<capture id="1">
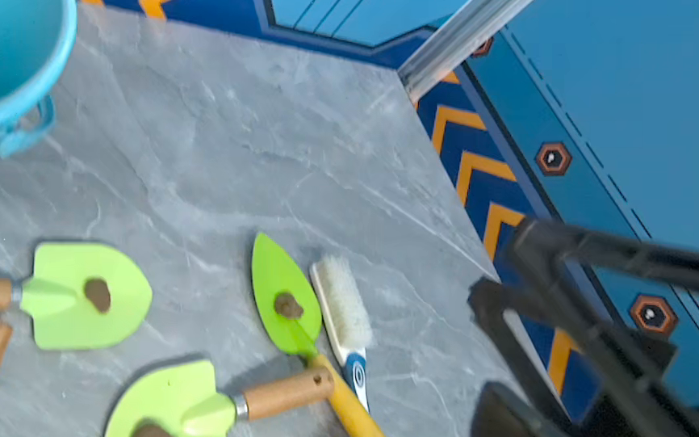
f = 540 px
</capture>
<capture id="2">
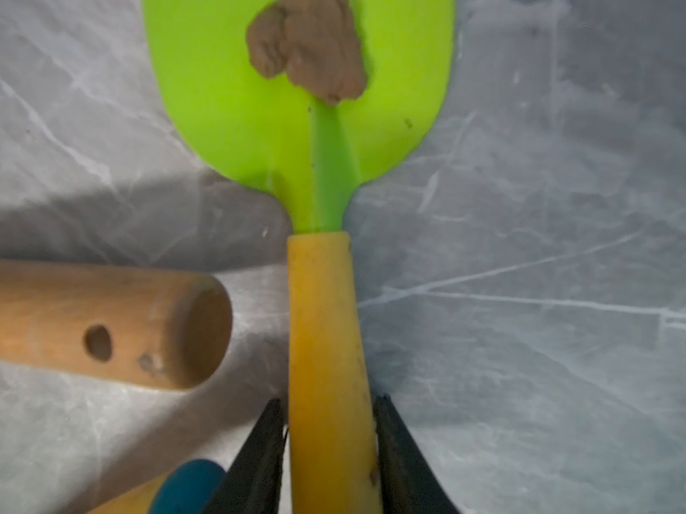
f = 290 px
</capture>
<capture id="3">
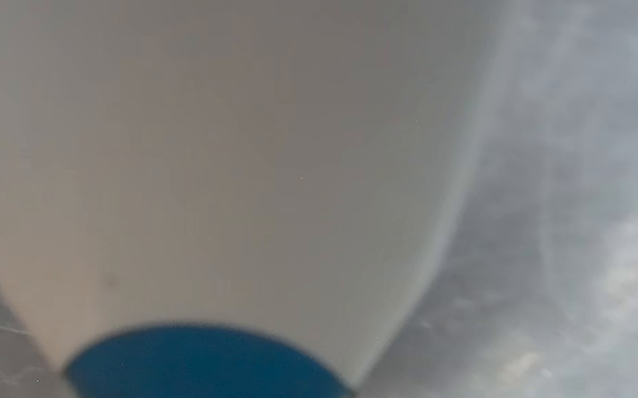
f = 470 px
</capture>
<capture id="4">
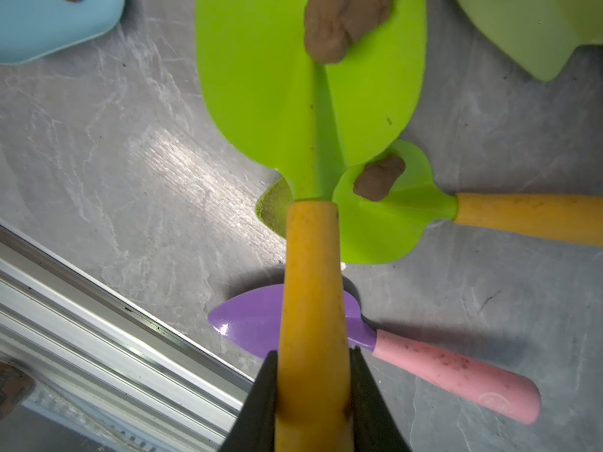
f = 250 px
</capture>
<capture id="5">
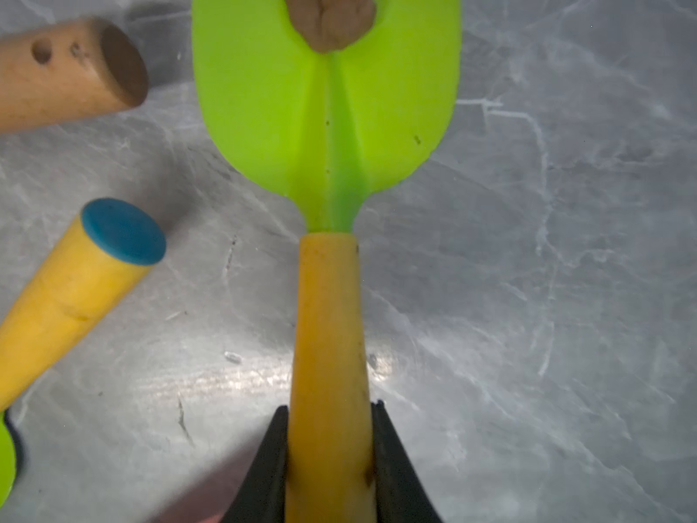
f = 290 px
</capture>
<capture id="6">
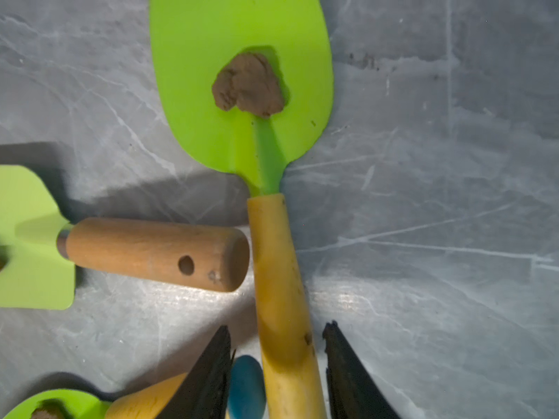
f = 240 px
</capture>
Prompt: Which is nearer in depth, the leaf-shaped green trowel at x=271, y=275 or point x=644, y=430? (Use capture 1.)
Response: point x=644, y=430

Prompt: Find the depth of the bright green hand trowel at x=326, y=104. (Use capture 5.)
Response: approximately 7.8 cm

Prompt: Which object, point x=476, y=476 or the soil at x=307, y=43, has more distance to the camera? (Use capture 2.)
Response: point x=476, y=476

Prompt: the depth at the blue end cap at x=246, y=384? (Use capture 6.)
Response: approximately 10.0 cm

